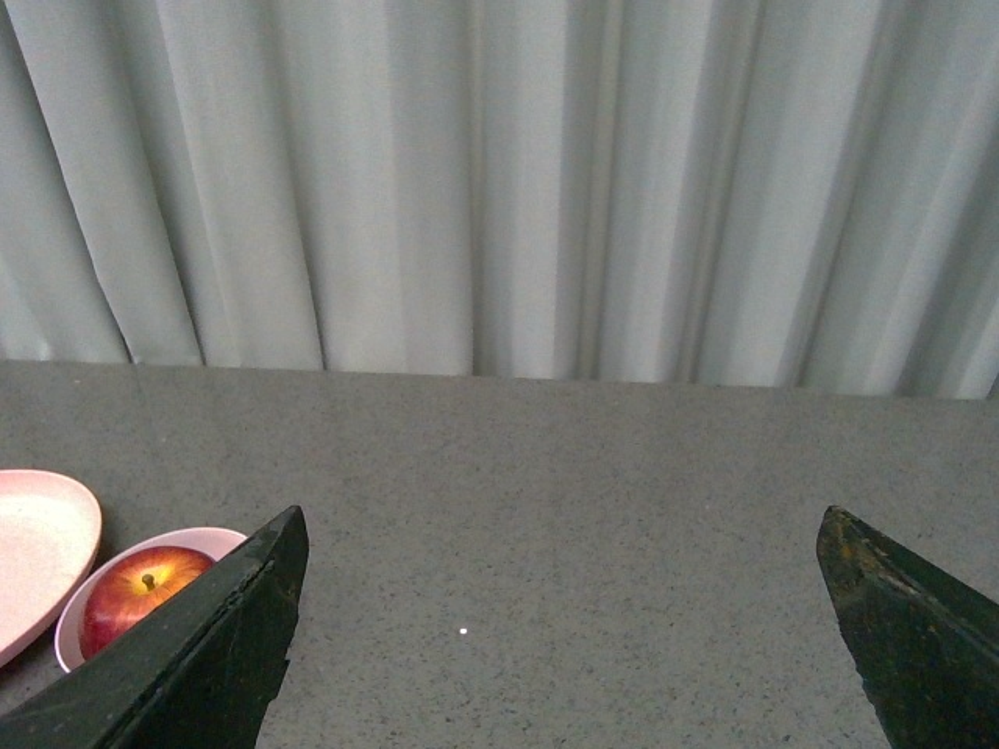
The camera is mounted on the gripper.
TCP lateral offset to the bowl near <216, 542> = Left: 20.6 centimetres
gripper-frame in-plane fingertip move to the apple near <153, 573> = Left: 21.9 centimetres and down: 21.9 centimetres
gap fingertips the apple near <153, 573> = 36.3 centimetres
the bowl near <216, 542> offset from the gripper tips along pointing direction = 24.0 centimetres
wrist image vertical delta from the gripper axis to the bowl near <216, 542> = Down: 24.2 centimetres
